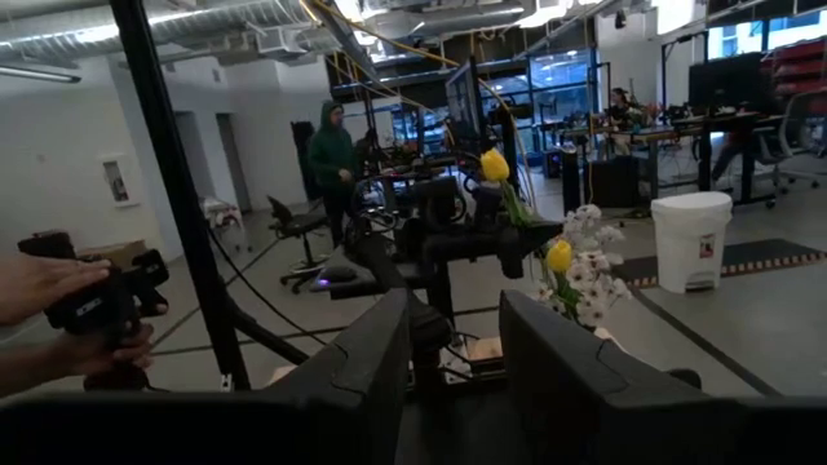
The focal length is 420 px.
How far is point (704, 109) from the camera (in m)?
4.13
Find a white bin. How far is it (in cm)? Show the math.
Location: (693, 215)
Endpoints: (690, 194), (699, 287)
Size in pixels = sqrt((699 - 690)^2 + (287 - 194)^2) = 93 px
Physical size ≈ 61.8 cm
Distance from the camera = focal length * physical size / size in pixels = 420 * 61.8 / 93 = 279.1 cm
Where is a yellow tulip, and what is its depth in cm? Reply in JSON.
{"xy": [558, 258], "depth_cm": 55.7}
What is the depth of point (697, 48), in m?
5.08
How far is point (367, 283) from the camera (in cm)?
128.4
